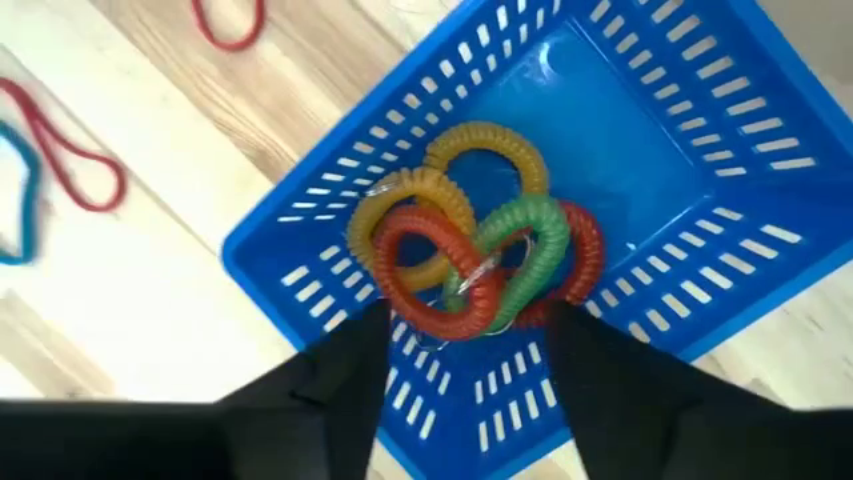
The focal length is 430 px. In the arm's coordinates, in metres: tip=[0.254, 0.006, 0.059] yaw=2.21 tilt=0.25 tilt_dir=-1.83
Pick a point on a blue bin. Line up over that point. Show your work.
Blue bin: pixel (671, 106)
Spot straight below the gripper: (475, 283)
Offset right in the image ≈ 0.064 m
Offset up in the image ≈ 0.058 m
Image right, in the arm's axes = (cos(yaw), sin(yaw)) = (cos(2.21), sin(2.21)) = (-0.597, 0.803)
Image up, in the arm's axes = (-sin(yaw), cos(yaw)) = (-0.803, -0.597)
Move = offset right × image right + offset up × image up = 0.064 × (-0.597, 0.803) + 0.058 × (-0.803, -0.597) = (-0.085, 0.017) m
New position = tip + move = (0.254, 0.006) + (-0.085, 0.017) = (0.169, 0.023) m
Distance to move = √((-0.085)² + 0.017²) = 0.087 m
Lined up already (within 0.02 m)? 0.087 ≥ 0.02, so no
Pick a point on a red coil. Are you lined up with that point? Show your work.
Red coil: pixel (419, 220)
Spot straight below the gripper: (475, 283)
Offset right in the image ≈ -0.021 m
Offset up in the image ≈ 0.018 m
Image right, in the arm's axes = (cos(yaw), sin(yaw)) = (cos(2.21), sin(2.21)) = (-0.597, 0.803)
Image up, in the arm's axes = (-sin(yaw), cos(yaw)) = (-0.803, -0.597)
Move = offset right × image right + offset up × image up = -0.021 × (-0.597, 0.803) + 0.018 × (-0.803, -0.597) = (-0.002, -0.028) m
New position = tip + move = (0.254, 0.006) + (-0.002, -0.028) = (0.252, -0.022) m
Distance to move = √((-0.002)² + (-0.028)²) = 0.028 m
Lined up (within 0.02 m)? 0.028 ≥ 0.02, so no
